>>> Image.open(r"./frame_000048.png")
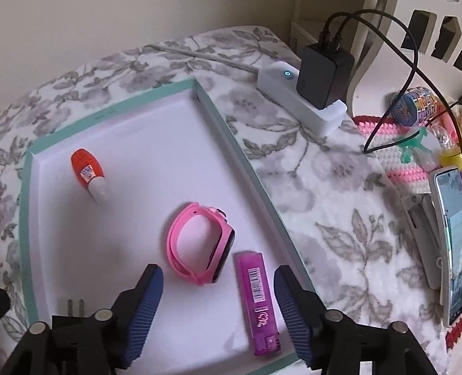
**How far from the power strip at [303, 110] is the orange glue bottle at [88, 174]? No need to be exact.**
24 cm

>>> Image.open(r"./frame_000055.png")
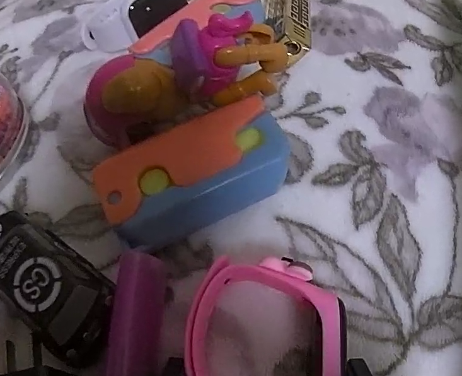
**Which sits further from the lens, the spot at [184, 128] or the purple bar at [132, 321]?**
The spot at [184, 128]

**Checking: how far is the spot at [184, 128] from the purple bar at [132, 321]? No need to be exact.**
7 cm

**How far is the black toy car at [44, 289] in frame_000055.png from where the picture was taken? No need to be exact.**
11 cm

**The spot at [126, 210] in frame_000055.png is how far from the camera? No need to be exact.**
13 cm

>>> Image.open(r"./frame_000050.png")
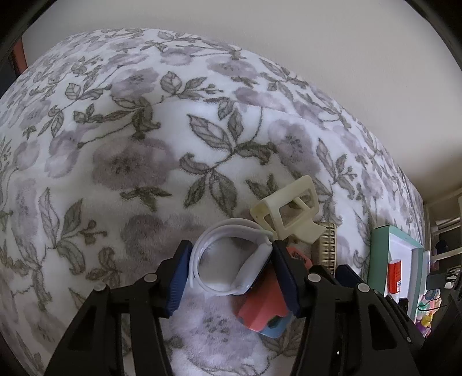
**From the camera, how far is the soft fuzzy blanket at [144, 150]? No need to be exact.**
14 cm

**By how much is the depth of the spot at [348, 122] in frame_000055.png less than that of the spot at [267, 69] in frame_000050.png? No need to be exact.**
6 cm

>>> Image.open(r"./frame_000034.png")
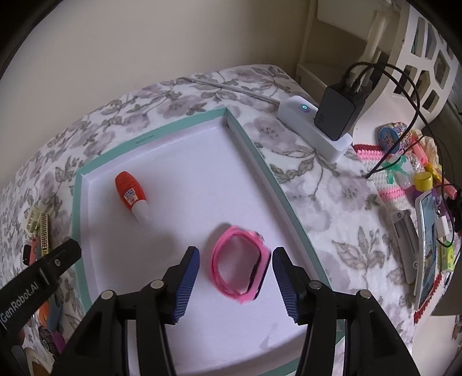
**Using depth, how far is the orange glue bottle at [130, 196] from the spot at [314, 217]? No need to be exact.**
20 cm

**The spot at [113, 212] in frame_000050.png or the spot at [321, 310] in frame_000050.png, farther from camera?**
The spot at [113, 212] in frame_000050.png

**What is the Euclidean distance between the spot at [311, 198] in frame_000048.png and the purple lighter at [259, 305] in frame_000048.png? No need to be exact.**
11 cm

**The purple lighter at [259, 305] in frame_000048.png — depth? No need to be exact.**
16 cm

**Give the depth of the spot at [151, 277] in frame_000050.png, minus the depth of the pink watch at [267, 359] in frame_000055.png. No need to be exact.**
-4 cm

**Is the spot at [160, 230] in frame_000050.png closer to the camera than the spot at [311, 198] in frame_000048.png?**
Yes

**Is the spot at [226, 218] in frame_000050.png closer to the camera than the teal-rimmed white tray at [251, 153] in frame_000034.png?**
Yes

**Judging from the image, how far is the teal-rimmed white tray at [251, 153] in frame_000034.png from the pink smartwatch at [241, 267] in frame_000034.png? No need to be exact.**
12 cm

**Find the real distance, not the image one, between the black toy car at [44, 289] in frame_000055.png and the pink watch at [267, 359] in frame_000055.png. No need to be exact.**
8 cm

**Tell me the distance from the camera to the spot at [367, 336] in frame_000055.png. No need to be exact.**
12 cm

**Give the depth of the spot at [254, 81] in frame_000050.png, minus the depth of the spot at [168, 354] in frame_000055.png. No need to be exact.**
9 cm

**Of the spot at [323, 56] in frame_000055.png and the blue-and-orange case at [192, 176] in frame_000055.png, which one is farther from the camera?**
The spot at [323, 56] in frame_000055.png

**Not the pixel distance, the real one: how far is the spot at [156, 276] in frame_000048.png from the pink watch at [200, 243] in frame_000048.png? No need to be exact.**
10 cm

